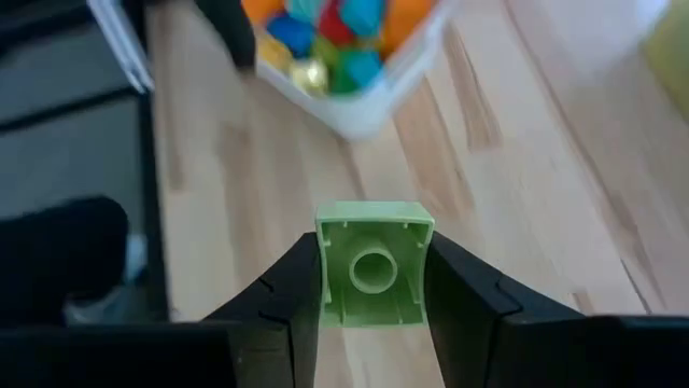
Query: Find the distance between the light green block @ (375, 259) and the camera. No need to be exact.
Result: 98mm, roughly.
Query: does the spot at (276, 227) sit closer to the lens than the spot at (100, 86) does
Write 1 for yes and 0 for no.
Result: 1
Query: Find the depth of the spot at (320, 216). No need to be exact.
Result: Roughly 93mm from the viewpoint.
